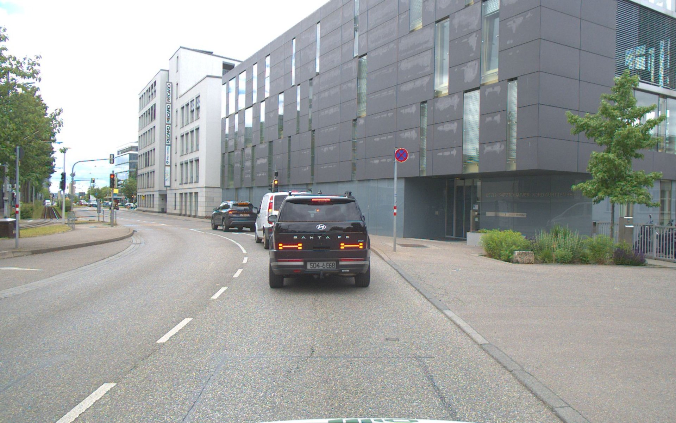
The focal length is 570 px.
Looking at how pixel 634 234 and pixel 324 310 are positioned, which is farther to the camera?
pixel 634 234

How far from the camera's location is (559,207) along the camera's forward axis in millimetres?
22863

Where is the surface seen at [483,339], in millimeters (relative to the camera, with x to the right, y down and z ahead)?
(1632, 1453, 6610)

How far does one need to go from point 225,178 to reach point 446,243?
3605 cm

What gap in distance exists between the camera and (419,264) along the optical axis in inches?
560

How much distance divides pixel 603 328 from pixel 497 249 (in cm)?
1002

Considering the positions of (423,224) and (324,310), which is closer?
(324,310)

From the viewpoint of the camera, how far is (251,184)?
47.1 meters

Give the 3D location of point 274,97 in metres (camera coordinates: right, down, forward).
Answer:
(-5.14, -7.93, 42.61)

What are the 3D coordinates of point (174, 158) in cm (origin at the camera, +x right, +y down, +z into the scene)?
(-2263, -626, 7608)

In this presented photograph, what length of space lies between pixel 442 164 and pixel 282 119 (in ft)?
65.4

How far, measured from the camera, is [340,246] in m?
9.82

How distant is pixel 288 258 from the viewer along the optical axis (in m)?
9.78

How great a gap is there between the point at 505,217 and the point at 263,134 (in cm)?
2486

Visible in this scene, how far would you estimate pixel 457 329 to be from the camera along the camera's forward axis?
23.6 feet

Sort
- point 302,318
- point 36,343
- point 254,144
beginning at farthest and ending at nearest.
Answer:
1. point 254,144
2. point 302,318
3. point 36,343

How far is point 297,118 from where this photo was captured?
38.6 metres

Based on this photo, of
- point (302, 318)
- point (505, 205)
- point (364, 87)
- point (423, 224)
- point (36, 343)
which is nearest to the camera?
point (36, 343)

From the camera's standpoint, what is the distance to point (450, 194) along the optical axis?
28304mm

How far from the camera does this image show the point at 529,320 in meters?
7.56

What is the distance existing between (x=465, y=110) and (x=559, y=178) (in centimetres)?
460

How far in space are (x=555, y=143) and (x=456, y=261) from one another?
24.2ft

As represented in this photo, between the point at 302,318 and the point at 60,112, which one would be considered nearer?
the point at 302,318
